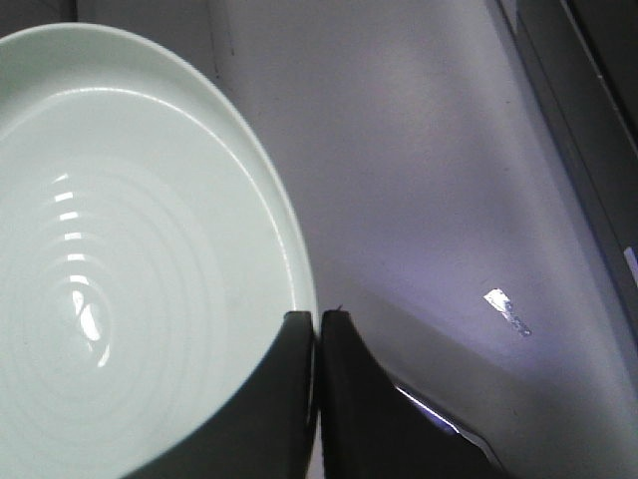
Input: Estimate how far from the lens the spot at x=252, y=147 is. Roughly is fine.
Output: 6 inches
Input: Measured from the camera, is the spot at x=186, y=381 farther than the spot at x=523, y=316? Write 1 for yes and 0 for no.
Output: 0
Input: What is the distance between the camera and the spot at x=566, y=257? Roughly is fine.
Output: 40 inches
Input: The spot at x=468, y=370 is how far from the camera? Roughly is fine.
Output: 41 inches
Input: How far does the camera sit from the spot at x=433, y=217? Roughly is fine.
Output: 42 inches
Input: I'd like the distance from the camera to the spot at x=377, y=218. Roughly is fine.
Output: 42 inches
